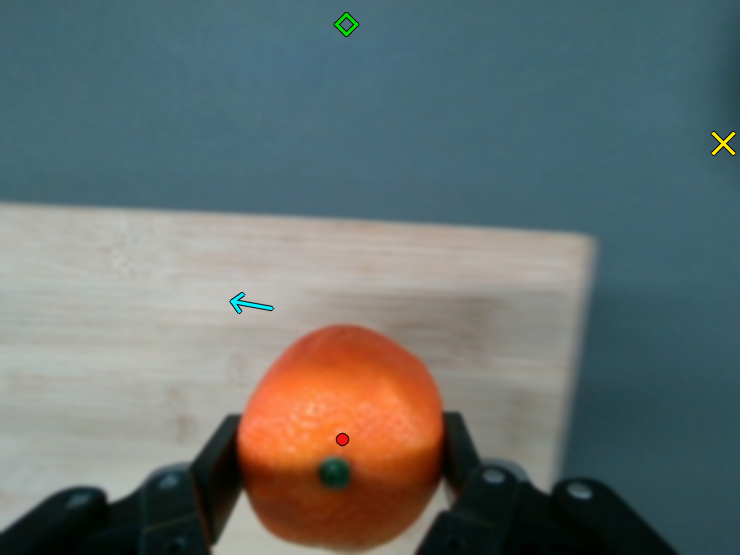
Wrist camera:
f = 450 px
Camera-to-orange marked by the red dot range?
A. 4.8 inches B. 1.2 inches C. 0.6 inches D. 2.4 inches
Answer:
A
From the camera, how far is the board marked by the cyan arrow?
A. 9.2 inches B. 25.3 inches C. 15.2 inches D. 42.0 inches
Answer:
A
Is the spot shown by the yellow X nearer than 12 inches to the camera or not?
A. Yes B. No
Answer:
A
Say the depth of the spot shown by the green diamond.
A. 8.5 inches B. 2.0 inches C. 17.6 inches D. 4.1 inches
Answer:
A
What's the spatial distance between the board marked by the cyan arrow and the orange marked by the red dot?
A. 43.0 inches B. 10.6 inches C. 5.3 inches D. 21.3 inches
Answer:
C
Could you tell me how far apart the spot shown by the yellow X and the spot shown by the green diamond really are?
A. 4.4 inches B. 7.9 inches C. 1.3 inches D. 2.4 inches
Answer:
B
